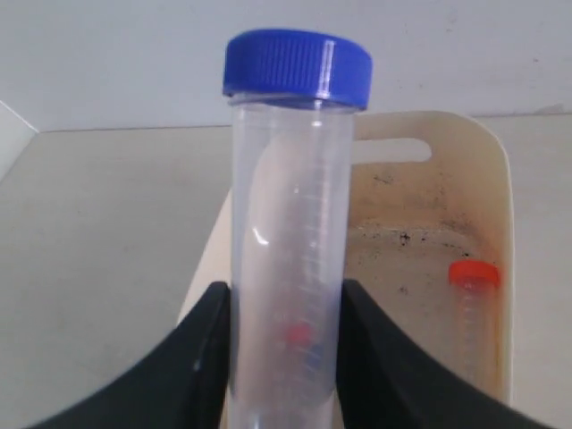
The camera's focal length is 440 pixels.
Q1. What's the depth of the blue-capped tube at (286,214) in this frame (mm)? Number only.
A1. 100

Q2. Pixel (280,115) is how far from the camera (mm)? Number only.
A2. 97

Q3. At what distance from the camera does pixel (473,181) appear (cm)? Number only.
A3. 30.3

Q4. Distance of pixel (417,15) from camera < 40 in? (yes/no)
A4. yes

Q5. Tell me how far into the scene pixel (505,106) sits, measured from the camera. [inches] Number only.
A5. 16.3

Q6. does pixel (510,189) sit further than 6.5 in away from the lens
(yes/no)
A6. yes

